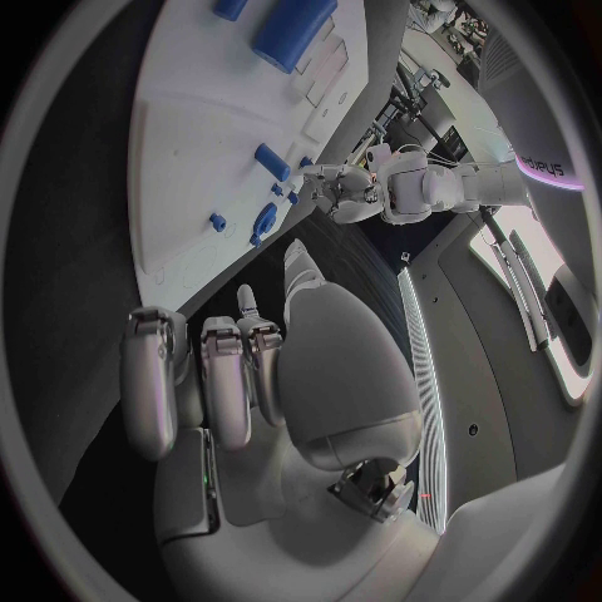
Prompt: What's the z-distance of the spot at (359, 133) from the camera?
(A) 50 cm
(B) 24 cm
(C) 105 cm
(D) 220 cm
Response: (A)

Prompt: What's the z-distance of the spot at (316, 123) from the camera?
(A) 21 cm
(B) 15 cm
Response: (A)

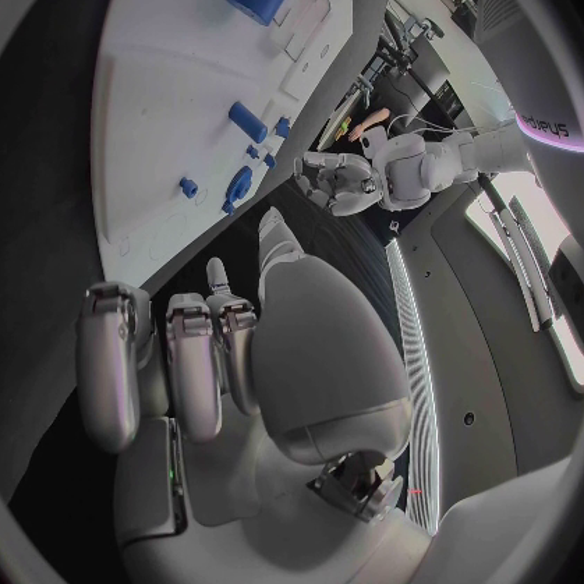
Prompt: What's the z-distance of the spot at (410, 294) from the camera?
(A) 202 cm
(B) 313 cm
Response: (A)

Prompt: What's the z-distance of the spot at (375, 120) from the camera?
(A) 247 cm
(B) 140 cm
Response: (B)

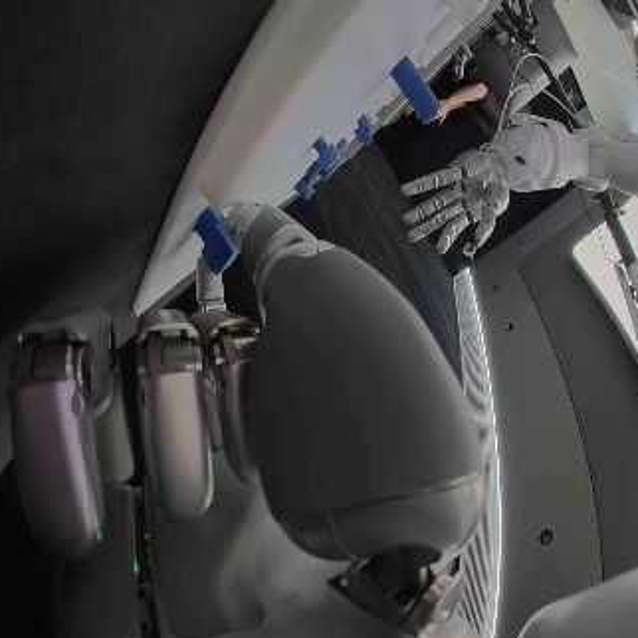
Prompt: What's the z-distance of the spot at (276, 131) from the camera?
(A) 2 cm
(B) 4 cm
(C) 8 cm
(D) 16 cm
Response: (C)

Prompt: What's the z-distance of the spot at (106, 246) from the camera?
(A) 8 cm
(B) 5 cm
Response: (A)

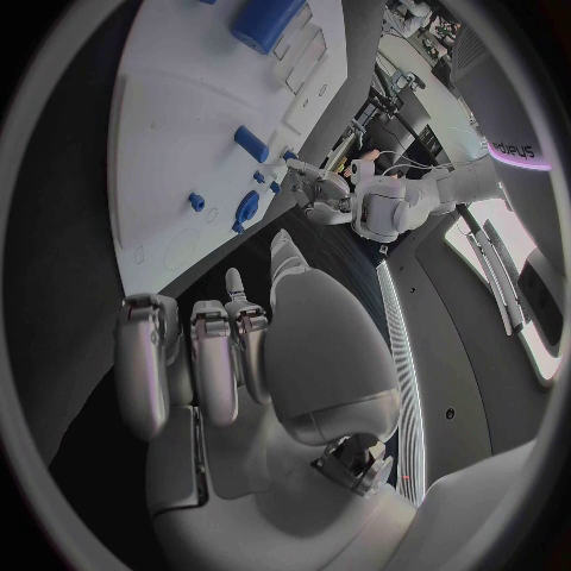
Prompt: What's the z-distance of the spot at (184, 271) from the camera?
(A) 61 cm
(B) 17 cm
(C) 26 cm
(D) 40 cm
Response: (C)

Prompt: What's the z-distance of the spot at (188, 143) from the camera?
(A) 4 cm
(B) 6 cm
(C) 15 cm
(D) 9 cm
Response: (D)

